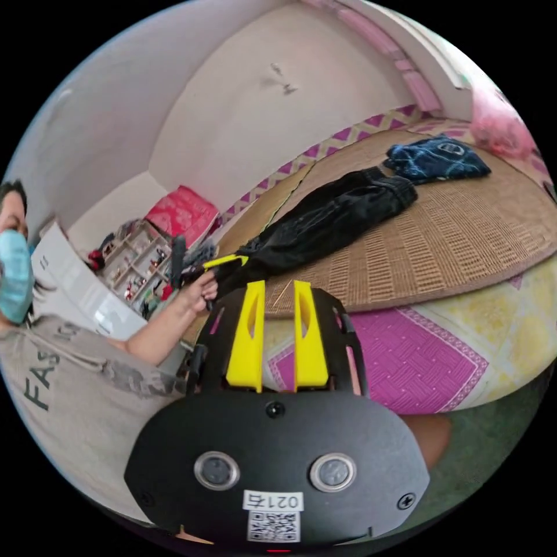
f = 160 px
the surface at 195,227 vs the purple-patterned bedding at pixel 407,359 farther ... the surface at 195,227
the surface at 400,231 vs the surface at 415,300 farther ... the surface at 400,231
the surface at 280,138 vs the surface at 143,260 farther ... the surface at 143,260
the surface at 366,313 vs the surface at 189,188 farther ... the surface at 189,188
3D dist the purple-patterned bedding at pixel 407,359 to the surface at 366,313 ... 10.3 cm
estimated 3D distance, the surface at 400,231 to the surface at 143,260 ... 350.6 cm
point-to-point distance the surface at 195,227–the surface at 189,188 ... 95.1 cm
